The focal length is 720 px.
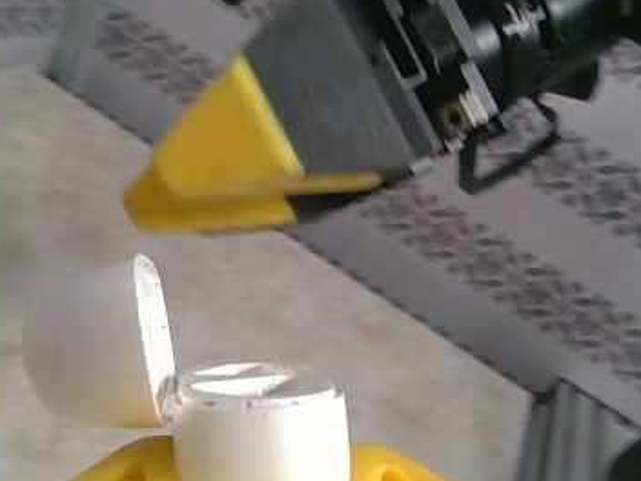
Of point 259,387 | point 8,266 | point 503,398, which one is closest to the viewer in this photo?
point 259,387

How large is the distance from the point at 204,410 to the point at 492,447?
621mm

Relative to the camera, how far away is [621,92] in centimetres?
72.0

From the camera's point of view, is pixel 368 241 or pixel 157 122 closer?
pixel 368 241

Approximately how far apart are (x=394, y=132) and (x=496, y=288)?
25.80 inches

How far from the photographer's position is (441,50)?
0.683ft

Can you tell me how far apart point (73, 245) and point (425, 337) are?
369mm

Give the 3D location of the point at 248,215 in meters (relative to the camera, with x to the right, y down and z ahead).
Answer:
(-0.026, -0.009, 0.260)

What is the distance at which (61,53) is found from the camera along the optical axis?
2.999 ft

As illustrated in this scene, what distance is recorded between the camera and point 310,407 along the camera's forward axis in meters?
0.08

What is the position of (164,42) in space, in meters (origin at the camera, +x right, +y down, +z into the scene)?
(-0.195, -0.248, 0.882)

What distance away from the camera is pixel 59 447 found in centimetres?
43.2

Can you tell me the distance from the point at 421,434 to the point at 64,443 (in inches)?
12.08

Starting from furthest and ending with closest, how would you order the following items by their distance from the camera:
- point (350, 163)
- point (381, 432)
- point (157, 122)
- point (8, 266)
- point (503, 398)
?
point (157, 122) > point (503, 398) > point (381, 432) > point (8, 266) > point (350, 163)

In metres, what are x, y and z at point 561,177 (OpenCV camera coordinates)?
(0.248, -0.065, 0.762)

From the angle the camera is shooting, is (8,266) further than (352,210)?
No

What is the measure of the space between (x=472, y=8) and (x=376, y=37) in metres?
0.06

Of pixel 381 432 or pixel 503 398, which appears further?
pixel 503 398

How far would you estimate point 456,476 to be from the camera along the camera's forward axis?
591mm

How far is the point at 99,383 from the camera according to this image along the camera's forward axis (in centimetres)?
8.5

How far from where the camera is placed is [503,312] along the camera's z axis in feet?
2.71

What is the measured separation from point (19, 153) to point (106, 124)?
6.22 inches

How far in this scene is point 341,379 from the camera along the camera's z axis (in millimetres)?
631
